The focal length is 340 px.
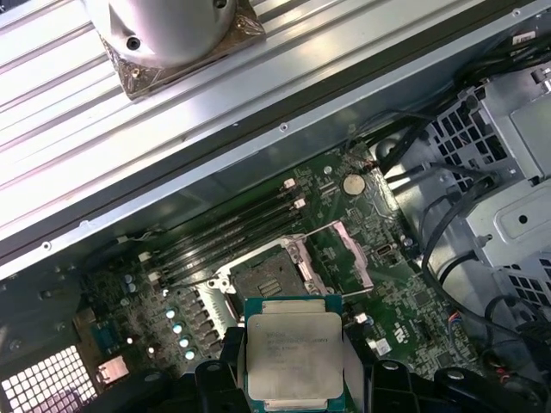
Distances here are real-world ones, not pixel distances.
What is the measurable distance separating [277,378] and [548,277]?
0.811ft

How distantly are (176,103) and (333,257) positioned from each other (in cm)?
22.2

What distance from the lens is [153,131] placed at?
1.149ft

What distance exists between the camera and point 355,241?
1.045 ft

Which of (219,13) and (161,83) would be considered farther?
(161,83)

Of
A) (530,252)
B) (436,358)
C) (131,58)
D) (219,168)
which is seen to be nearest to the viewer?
(219,168)

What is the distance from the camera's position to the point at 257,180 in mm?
315

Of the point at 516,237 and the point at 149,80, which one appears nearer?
the point at 516,237

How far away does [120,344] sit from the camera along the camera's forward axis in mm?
312

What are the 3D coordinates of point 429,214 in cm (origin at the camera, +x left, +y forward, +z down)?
(-15.2, 33.2, 0.4)

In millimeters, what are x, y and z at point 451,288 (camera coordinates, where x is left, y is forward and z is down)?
(-171, 325, 75)

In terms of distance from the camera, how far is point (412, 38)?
17.9 cm

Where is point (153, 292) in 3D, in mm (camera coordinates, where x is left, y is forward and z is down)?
(112, 320, 78)

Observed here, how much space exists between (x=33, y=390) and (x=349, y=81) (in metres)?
0.28

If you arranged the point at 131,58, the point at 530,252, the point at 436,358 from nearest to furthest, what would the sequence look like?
the point at 530,252, the point at 436,358, the point at 131,58

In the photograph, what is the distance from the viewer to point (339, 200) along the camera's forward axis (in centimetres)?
32.3

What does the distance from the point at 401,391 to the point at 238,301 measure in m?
0.23

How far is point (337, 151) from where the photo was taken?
0.33m

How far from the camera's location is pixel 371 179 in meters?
0.32

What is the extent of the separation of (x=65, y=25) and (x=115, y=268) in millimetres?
267

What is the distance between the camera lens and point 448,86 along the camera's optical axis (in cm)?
29.8

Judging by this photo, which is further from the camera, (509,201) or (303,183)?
(303,183)

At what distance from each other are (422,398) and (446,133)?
26.8 centimetres
